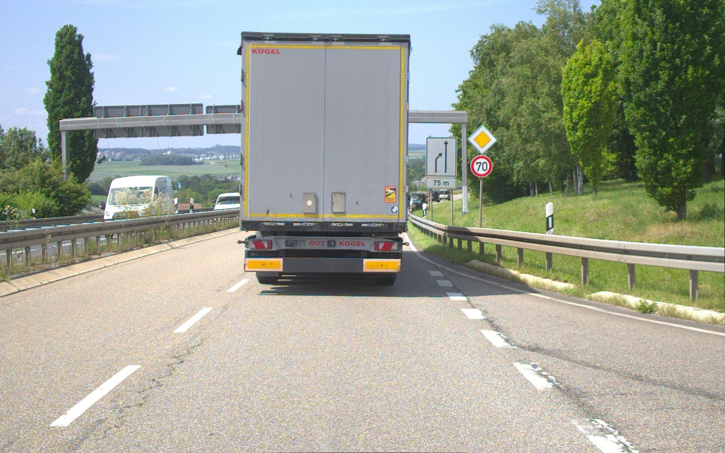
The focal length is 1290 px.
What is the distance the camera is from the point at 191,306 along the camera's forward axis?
18001mm

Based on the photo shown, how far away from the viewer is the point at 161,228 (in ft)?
123

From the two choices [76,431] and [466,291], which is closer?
[76,431]

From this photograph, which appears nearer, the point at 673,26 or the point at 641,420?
the point at 641,420

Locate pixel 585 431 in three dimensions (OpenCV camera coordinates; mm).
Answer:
(1524, 1407, 8730)

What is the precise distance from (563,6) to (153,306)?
49.2 m

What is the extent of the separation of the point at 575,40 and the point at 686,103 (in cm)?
3351

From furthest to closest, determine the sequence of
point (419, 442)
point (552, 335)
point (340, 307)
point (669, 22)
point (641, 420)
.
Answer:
point (669, 22) > point (340, 307) > point (552, 335) > point (641, 420) > point (419, 442)

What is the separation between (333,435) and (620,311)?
33.0ft

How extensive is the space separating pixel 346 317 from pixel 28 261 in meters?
8.79

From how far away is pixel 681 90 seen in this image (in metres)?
32.1

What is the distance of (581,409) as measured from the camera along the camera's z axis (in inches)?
379

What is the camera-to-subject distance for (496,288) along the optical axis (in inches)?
868

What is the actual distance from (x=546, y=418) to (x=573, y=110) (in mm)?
56252

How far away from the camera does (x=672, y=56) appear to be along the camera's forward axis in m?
31.9

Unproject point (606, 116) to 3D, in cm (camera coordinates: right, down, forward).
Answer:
(1007, -425, 5277)

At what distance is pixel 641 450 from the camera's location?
8.08 m

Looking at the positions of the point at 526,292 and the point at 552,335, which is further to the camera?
the point at 526,292

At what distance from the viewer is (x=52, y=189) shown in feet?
250

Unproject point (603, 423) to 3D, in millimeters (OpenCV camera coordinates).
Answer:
(1706, 1406, 9065)

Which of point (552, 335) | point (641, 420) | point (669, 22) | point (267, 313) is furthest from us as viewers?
point (669, 22)

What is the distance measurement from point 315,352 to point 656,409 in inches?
164

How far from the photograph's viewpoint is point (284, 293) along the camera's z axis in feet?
66.0
